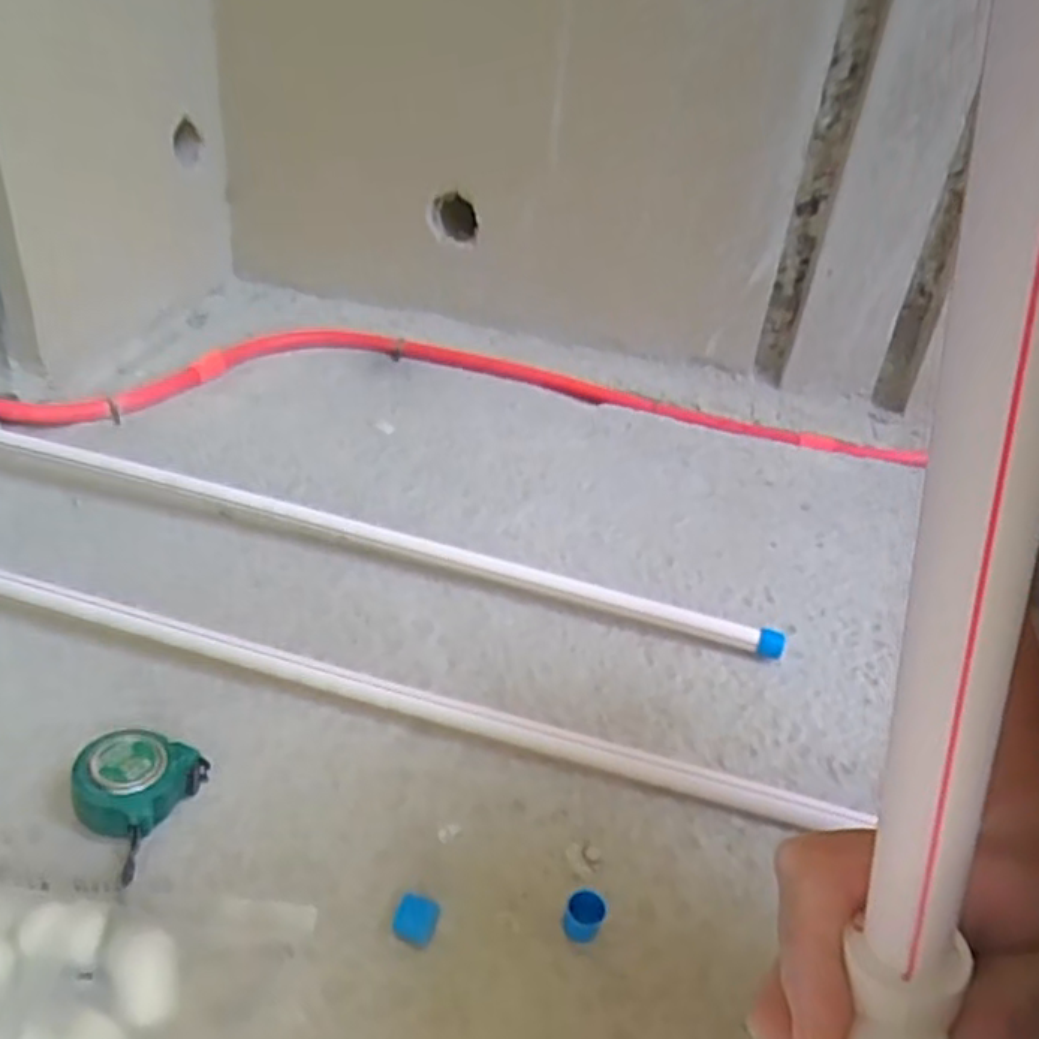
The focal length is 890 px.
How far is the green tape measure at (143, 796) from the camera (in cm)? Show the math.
Opposite edges: (209, 763), (120, 882)
Physical span ≈ 9.4 cm
Apparent span = √((209 − 120)² + (882 − 763)²) = 149 px
Depth = focal length × physical span ÷ apparent span = 890 × 9.4 ÷ 149 = 56.1 cm
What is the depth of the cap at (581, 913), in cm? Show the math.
Opposite edges: (583, 888), (583, 944)
Physical span ≈ 3.3 cm
Apparent span = 944 − 888 = 56 px
Depth = focal length × physical span ÷ apparent span = 890 × 3.3 ÷ 56 = 52.4 cm
